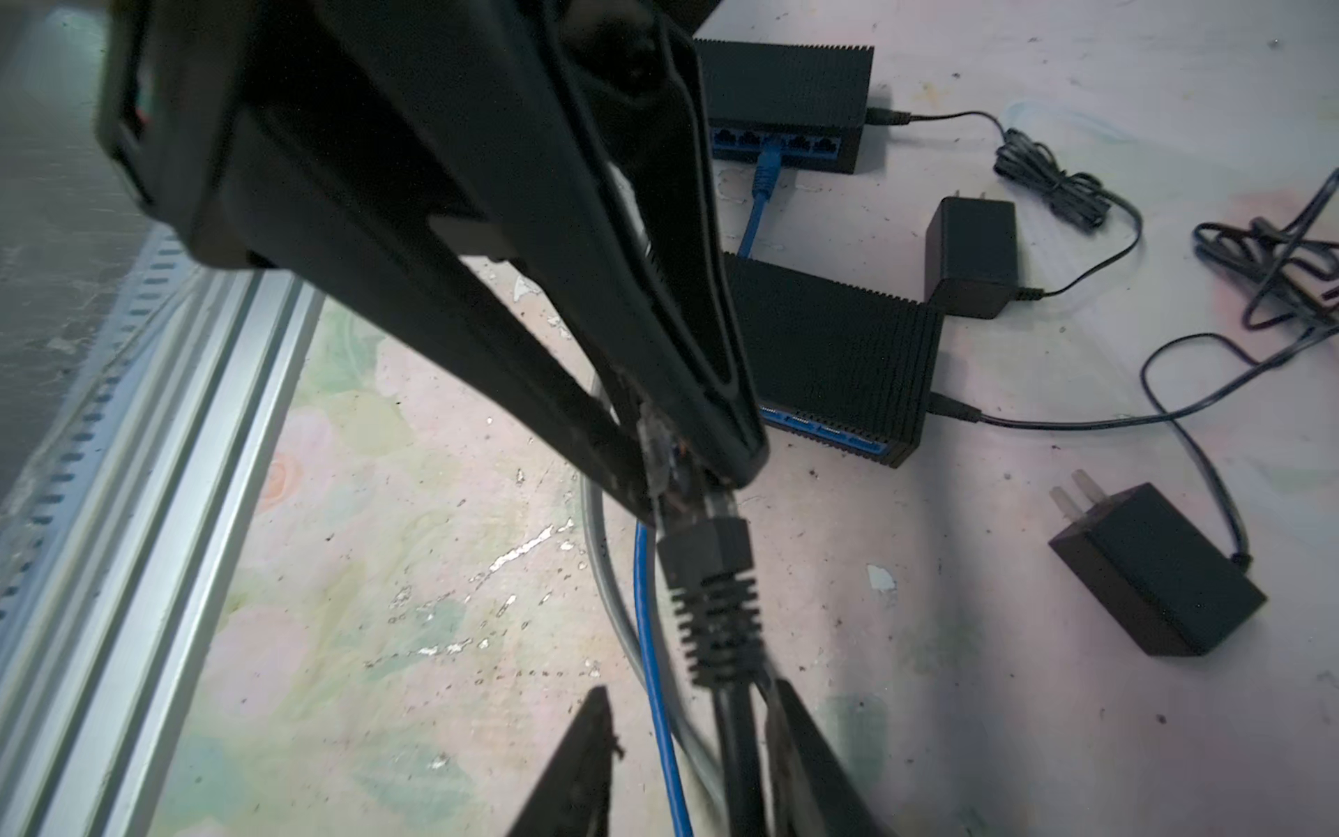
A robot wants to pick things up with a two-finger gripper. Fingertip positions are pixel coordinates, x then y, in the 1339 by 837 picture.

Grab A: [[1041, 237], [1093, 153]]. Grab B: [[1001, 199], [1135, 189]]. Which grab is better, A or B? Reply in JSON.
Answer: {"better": "A", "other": "slips"}

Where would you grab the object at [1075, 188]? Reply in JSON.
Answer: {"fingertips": [[1045, 221], [1082, 164]]}

